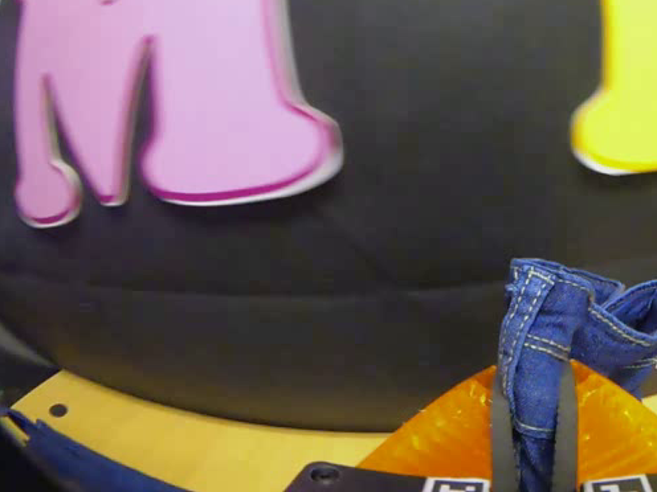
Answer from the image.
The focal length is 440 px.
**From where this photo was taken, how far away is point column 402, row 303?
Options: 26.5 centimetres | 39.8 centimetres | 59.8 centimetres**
39.8 centimetres

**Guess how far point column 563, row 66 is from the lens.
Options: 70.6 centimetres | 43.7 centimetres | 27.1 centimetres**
27.1 centimetres

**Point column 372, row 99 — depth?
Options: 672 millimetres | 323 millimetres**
323 millimetres

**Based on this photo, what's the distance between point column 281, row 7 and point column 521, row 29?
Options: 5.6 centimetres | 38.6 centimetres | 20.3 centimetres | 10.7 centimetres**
20.3 centimetres

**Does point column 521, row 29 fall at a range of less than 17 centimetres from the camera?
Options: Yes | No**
No

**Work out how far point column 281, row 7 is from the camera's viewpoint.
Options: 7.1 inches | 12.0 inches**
12.0 inches

